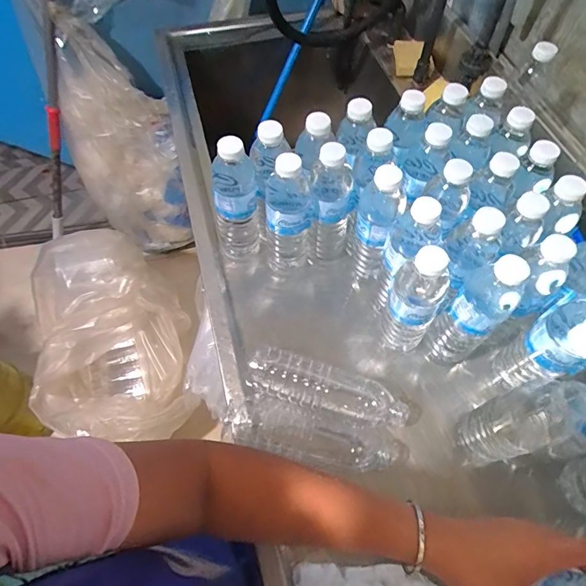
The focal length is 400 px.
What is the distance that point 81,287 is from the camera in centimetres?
118.7

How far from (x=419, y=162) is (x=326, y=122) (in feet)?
0.471

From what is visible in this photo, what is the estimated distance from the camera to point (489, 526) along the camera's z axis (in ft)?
1.111

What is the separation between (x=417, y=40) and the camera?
37.65 inches

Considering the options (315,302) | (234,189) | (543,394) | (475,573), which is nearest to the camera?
(475,573)

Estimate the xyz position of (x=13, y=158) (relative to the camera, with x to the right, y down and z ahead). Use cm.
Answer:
(-134.8, -64.7, 192.3)

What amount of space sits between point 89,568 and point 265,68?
3.556 feet

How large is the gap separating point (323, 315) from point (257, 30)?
83.8cm

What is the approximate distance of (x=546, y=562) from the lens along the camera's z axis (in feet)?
1.044

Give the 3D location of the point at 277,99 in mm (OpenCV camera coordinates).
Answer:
(-42, -515, 1066)

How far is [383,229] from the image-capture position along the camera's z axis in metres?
0.506

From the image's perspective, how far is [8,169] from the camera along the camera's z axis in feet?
6.544

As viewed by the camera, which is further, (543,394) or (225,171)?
(225,171)

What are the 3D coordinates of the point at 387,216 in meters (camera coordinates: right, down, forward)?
(0.117, -0.095, 0.495)

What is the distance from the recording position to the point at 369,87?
1.106 meters

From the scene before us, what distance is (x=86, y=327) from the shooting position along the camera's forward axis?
3.624ft

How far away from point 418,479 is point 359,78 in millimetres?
985

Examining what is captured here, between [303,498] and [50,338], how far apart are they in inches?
38.82

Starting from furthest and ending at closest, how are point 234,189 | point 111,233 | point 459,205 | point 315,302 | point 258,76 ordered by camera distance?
1. point 111,233
2. point 258,76
3. point 315,302
4. point 234,189
5. point 459,205

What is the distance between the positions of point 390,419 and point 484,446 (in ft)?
0.376

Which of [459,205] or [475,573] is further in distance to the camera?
[459,205]

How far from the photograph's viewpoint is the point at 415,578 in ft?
1.386

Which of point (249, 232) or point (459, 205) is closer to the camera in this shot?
point (459, 205)
